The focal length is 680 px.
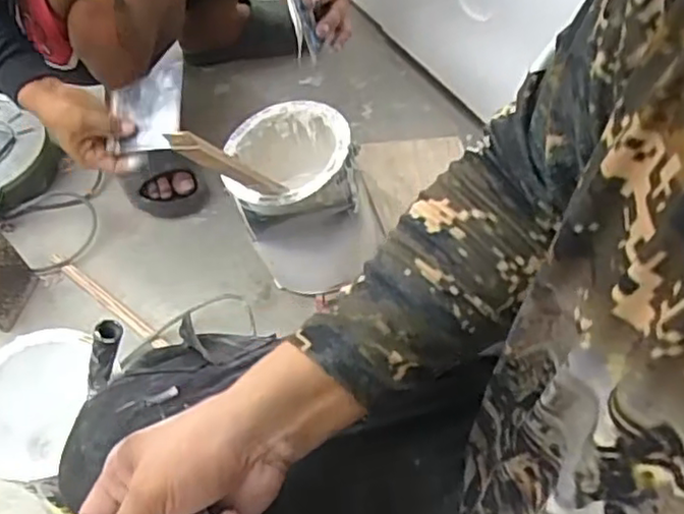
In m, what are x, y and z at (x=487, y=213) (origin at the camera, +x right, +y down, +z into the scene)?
(0.082, -0.023, 0.416)

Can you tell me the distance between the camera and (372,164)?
1097 millimetres

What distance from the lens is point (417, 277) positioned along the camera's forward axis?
406 millimetres

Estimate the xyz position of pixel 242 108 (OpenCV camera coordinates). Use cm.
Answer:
(-19.2, -26.8, 126.4)

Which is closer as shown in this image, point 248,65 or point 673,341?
point 673,341

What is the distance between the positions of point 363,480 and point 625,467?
260mm

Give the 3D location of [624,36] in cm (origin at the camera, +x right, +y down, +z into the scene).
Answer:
(10.7, -8.4, 29.1)

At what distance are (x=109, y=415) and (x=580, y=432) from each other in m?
0.330

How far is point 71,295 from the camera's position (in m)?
0.940

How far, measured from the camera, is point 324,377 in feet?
1.272

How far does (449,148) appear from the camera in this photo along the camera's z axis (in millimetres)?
1127

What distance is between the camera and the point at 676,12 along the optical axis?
0.259 metres

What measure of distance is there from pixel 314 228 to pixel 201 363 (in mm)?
379

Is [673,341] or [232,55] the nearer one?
[673,341]

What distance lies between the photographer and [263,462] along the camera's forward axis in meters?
0.373

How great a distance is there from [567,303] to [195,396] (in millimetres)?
274

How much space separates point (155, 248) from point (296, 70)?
43.7 centimetres

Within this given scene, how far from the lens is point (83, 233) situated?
105.6cm

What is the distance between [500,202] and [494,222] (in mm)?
13

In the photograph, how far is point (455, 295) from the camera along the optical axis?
41.1 cm
